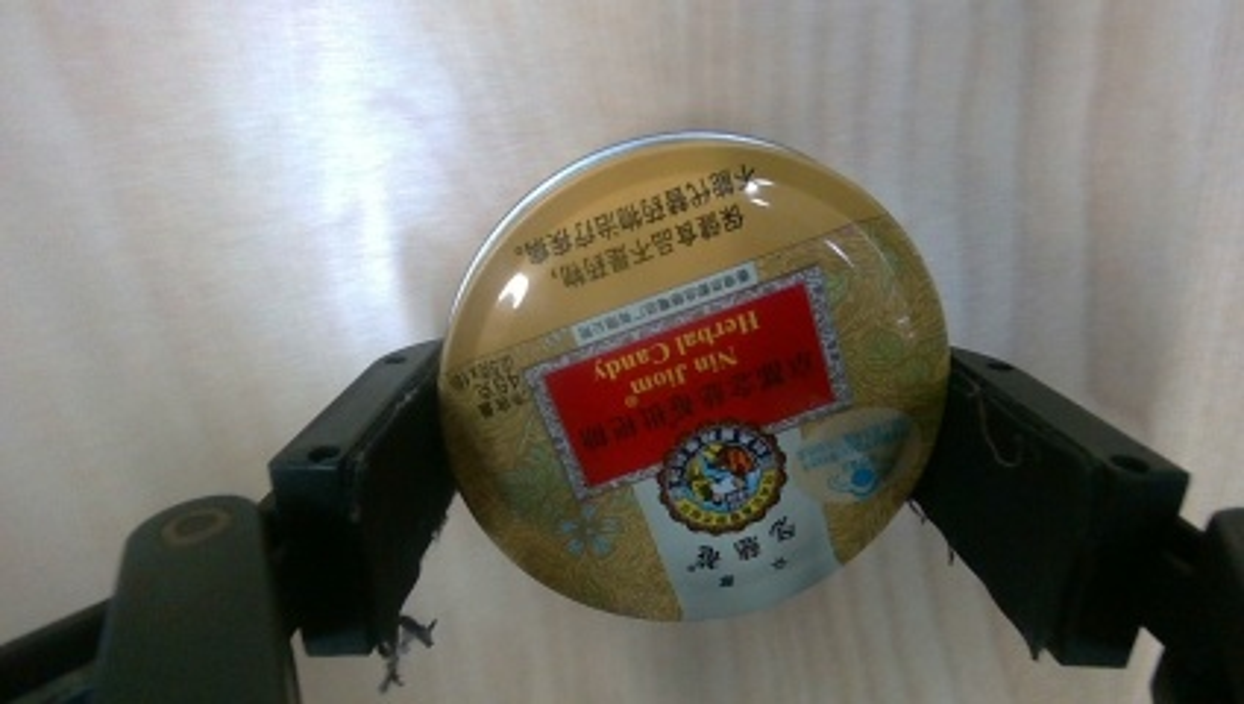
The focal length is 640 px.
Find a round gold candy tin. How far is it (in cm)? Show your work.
Pixel: (696, 359)
Edges: (441, 375), (946, 375)
Size in pixels = 946 - 441 = 505 px
True size ≈ 6.4 cm
Depth = focal length · true size / size in pixels = 640 · 6.4 / 505 = 8.1 cm
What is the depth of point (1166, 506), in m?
0.064
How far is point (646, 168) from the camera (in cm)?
7.2
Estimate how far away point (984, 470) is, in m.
0.081
